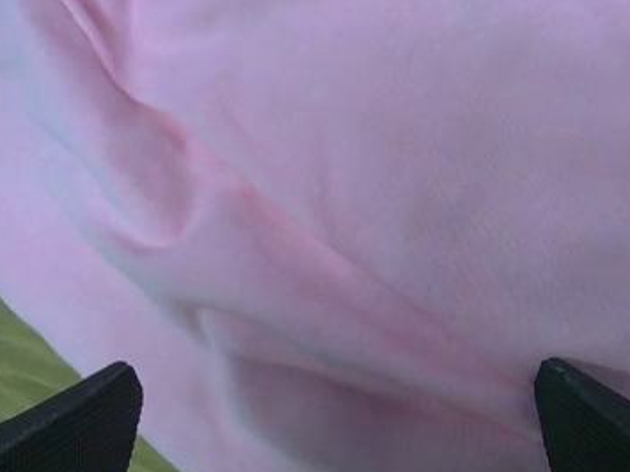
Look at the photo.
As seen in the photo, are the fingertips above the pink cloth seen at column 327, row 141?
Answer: No
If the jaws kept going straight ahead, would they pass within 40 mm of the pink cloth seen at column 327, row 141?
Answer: Yes
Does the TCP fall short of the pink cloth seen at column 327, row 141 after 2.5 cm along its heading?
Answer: Yes
